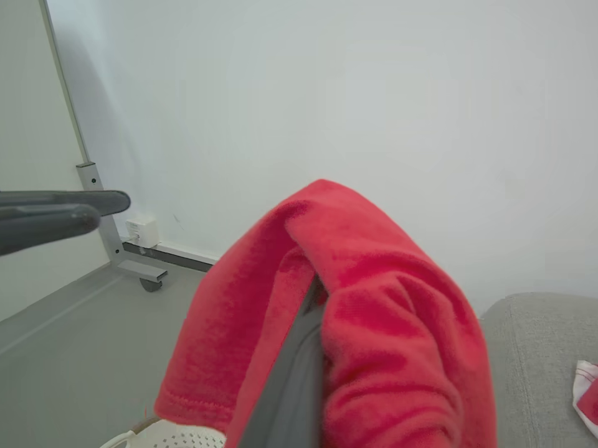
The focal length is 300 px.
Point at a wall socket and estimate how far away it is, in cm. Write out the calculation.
Location: (142, 231)
Edge pixels: (139, 215), (147, 248)
Span in pixels = √((147 − 139)² + (248 − 215)²) = 34 px
Physical span ≈ 10.9 cm
Distance from the camera = focal length × physical span / span in pixels = 300 × 10.9 / 34 = 96.2 cm
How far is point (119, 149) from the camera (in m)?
0.890
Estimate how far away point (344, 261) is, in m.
0.081
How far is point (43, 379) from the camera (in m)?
0.634
